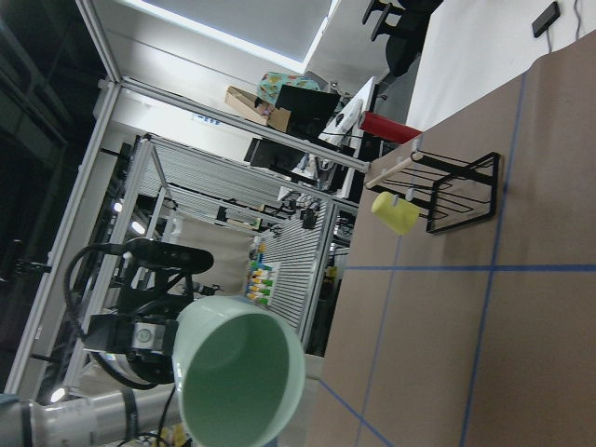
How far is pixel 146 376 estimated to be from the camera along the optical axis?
374 mm

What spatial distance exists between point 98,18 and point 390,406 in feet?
3.865

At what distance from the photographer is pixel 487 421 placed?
2.225 feet

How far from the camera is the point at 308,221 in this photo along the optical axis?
237.1cm

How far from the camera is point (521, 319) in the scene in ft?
2.194

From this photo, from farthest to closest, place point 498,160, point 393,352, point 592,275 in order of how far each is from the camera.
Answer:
point 393,352 → point 498,160 → point 592,275

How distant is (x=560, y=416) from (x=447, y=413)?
0.825 feet

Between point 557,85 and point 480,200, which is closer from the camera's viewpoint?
point 557,85

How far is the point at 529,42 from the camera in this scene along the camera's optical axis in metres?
1.030

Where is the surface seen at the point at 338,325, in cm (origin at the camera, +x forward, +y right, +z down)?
(145.2, 13.6, 35.0)

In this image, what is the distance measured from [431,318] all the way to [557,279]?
331 mm

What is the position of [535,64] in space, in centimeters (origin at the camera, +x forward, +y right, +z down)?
(81.6, 45.1, -30.0)

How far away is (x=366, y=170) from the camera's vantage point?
5.190 ft

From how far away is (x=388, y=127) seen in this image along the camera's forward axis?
141.4 cm

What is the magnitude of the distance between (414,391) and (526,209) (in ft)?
1.430

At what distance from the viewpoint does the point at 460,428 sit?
2.402 ft

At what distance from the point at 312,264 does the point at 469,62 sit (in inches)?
48.02

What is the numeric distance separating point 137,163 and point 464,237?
168.5cm

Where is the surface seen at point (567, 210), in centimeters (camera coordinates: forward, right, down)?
(64.2, 40.3, -1.6)

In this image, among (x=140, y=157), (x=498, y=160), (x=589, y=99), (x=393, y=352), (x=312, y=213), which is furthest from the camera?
(x=312, y=213)

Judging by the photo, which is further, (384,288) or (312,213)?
(312,213)

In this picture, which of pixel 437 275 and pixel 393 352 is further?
pixel 393 352

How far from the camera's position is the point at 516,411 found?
2.062ft
